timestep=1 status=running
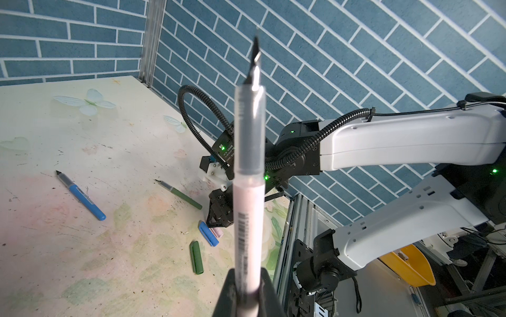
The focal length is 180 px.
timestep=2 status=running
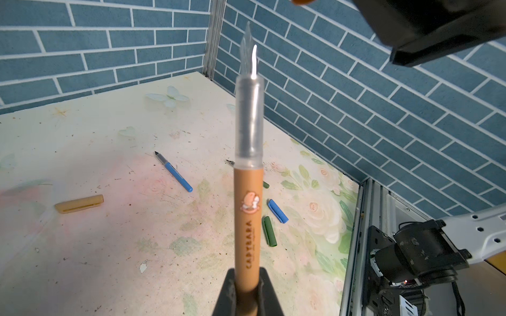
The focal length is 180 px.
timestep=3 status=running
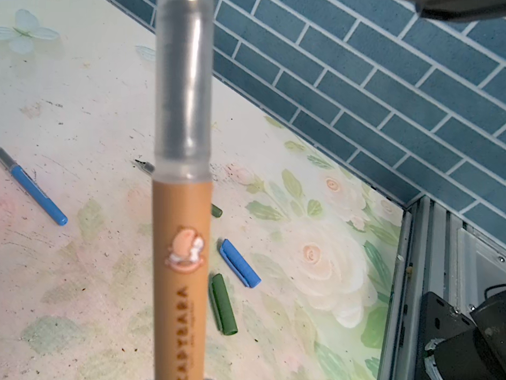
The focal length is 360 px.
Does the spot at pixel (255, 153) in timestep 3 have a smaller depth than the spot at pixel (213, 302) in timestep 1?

No.

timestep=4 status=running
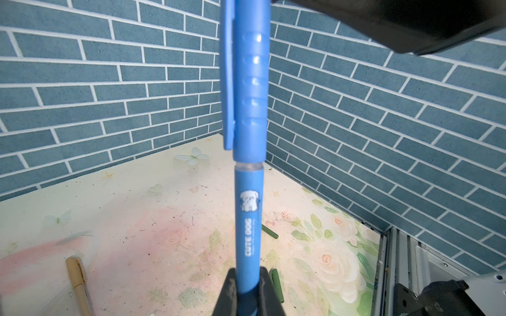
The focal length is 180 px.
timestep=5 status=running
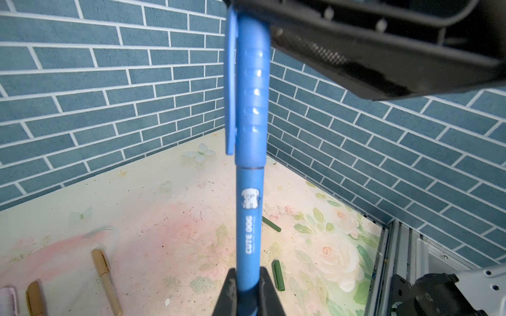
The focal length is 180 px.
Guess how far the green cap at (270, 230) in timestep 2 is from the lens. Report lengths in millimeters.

354

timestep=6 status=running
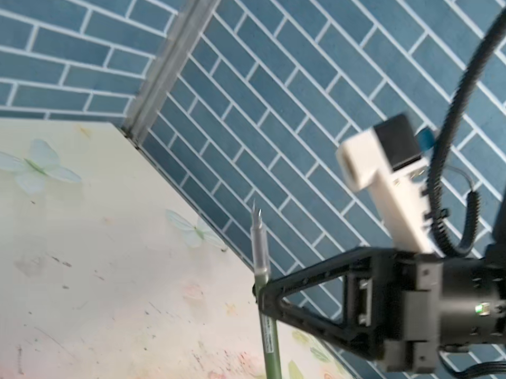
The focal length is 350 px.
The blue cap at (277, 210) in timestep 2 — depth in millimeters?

394

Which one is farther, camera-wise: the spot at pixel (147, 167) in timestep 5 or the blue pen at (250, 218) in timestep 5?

spot at pixel (147, 167) in timestep 5

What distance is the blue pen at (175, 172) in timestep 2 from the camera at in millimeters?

370

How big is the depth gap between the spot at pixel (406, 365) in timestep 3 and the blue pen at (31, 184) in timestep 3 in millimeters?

107

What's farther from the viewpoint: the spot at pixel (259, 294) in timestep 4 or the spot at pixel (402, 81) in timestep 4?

spot at pixel (402, 81) in timestep 4

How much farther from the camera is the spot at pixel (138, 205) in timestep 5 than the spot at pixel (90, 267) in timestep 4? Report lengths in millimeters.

143

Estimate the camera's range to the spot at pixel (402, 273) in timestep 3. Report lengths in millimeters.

553

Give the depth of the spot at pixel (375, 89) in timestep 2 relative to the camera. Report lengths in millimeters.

530

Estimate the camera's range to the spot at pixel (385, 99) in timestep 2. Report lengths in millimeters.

529

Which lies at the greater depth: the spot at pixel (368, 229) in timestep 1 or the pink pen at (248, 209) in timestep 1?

spot at pixel (368, 229) in timestep 1

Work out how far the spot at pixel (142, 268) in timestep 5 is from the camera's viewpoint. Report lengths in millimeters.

362

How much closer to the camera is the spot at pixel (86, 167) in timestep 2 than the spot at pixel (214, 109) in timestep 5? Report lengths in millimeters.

426

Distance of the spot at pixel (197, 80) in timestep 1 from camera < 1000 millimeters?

Yes.

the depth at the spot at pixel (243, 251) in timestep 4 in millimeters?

75

